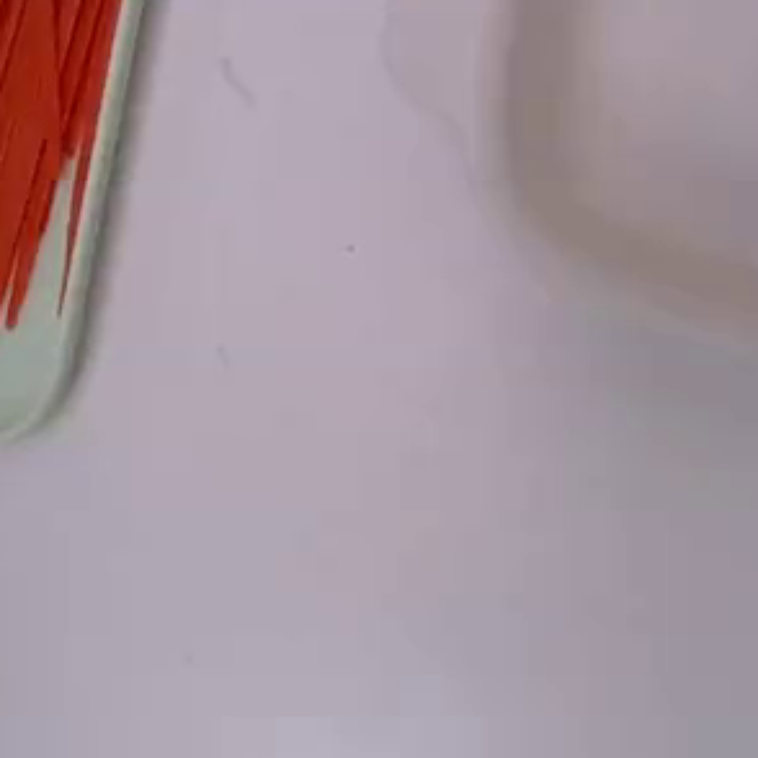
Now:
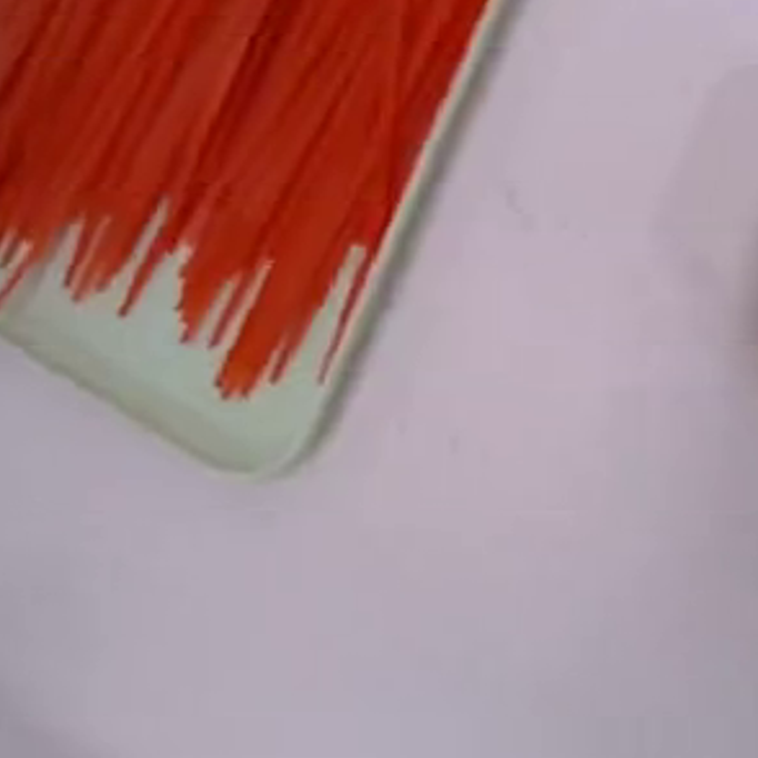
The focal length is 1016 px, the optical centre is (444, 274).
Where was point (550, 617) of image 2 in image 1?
[359, 515]
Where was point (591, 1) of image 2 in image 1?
out of view
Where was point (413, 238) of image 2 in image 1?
[129, 136]
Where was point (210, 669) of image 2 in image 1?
[13, 652]
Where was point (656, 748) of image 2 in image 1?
[492, 623]
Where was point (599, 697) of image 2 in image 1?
[425, 585]
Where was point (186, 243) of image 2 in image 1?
out of view
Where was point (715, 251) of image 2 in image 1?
[444, 86]
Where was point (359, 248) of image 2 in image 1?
[71, 161]
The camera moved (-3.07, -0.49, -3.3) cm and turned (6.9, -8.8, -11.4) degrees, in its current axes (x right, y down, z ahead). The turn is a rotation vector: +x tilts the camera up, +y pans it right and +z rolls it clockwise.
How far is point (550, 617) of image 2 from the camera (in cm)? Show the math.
Match in image 1: (359, 515)
Lens distortion: small
Without the rotation = (359, 515) rotated by (-6.9, 8.8, 11.4) degrees = (454, 640)
Disparity in x = 454 - 550 = -96 px
Pixels from centre = 454 - 444 = 10 px
Depth = (focal length × move right - pixels from centre × move ahead) / disparity = (1016 × (-3.07) - 10 × (-3.3)) / (-96) = (-3119.12 - (-33)) / (-96) = -3086.12 / (-96) = 32.1 cm
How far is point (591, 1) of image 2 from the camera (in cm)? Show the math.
Match in image 1: out of view, so can't triangulate
Estimated depth ≈ 34.3 cm
